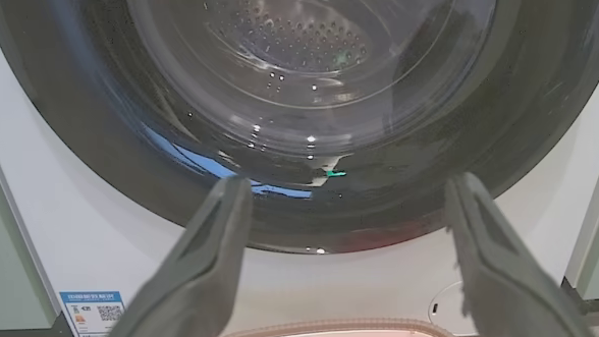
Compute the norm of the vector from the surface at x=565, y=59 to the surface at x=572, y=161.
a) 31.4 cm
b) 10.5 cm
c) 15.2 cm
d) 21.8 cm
c)

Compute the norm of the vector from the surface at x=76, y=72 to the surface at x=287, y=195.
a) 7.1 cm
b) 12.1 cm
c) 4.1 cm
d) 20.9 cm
d)

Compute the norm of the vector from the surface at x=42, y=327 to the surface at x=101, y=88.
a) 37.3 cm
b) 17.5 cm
a)

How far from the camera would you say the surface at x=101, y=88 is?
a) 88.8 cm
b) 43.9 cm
b)

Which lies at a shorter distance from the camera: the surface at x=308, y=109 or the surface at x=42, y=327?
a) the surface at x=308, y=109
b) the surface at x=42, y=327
a)

